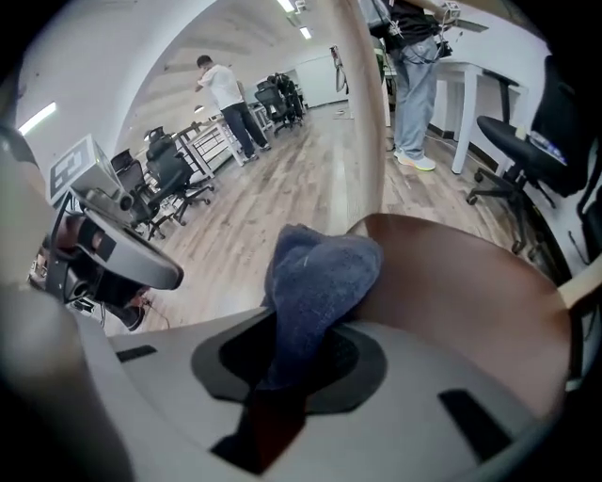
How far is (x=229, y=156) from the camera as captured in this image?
2661 mm

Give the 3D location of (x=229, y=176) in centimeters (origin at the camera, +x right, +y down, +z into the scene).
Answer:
(-95.2, -94.4, 187.0)

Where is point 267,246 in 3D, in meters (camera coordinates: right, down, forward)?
(-0.150, 0.027, 0.784)

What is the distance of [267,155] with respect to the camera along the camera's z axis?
1.84m

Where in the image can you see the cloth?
(319, 268)

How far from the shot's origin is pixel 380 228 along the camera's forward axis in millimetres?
141

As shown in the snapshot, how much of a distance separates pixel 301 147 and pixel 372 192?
6.187 ft

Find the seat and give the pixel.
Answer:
[470, 283]

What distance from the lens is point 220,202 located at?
139.1 centimetres

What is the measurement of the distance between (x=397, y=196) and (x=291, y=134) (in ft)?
8.18

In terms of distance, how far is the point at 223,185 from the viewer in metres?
1.70

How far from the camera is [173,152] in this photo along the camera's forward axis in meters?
1.36

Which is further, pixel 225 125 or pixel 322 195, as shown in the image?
pixel 225 125

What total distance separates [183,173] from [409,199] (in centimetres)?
197.8

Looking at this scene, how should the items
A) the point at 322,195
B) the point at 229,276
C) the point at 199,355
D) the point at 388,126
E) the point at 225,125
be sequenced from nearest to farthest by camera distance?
the point at 199,355, the point at 229,276, the point at 322,195, the point at 388,126, the point at 225,125

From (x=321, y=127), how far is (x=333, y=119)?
0.63 meters

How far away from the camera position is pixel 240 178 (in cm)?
163.4

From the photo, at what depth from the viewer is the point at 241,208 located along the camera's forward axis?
1.15 meters

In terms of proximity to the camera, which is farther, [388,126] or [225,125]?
[225,125]
